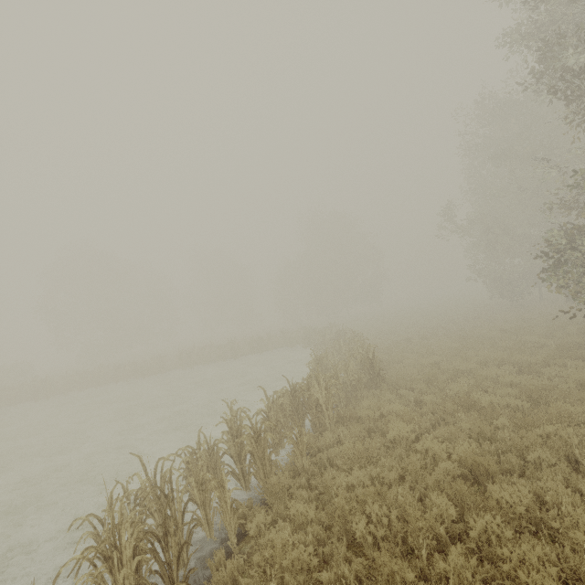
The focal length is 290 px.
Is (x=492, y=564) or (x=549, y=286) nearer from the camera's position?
(x=492, y=564)

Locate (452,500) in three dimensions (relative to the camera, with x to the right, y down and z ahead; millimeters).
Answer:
(2839, 3702, 5207)

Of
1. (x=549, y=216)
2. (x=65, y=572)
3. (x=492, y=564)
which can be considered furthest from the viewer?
(x=549, y=216)

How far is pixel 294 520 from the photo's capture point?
533cm

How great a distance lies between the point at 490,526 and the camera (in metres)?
4.45

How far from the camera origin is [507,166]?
65.8 ft

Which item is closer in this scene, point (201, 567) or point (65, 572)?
point (201, 567)

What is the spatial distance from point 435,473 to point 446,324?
21.0 metres

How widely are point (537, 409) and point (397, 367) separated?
6.95 meters

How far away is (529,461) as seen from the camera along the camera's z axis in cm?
590

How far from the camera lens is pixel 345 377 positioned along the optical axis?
10922mm

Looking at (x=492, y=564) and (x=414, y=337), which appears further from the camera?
(x=414, y=337)

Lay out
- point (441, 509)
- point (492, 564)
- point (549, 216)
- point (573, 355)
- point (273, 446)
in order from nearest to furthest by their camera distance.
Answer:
point (492, 564) < point (441, 509) < point (273, 446) < point (573, 355) < point (549, 216)

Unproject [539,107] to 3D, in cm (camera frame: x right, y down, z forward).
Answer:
(1683, -1260, 1991)

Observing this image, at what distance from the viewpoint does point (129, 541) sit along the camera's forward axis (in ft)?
12.8

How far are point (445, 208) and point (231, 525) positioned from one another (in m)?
27.7

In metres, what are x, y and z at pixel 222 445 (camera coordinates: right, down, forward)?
(-2.50, 5.47, 10.45)

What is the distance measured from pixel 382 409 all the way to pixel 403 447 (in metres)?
1.82

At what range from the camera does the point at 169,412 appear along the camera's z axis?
1614 centimetres

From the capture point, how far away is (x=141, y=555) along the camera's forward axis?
4145 millimetres
